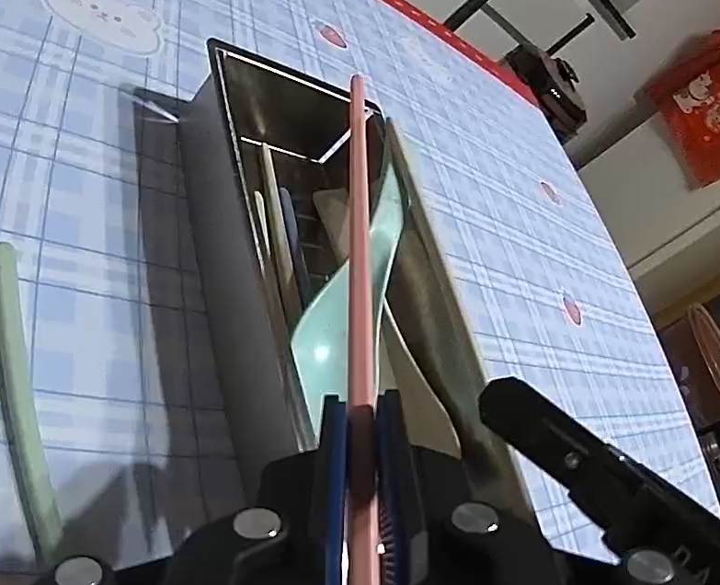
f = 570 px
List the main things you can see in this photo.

In view are a black gripper, a pink stick, a metal box holding spoons and other utensils, a green utensil handle, a checked tablecloth and a red item in the background.

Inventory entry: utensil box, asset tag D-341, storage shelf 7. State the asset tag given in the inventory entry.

D-341

Using depth, how far is the steel tray seen at x=449, y=317 from point x=179, y=455?

114 mm

Tell me the distance from the viewpoint to point x=590, y=63.

1667 mm

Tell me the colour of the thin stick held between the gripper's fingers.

The stick held in the gripper is pink.

Point x=372, y=28 vs the steel tray seen at x=449, y=317: is the first one nearer the camera?

No

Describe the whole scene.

A black gripper holds a thin pink stick over an open rectangular metal box that contains a mint-green spoon and other utensils. The box sits on a table covered with a blue and white checked cloth with small strawberry prints. Part of a room is visible beyond the table, with a black device and a red item in the background.

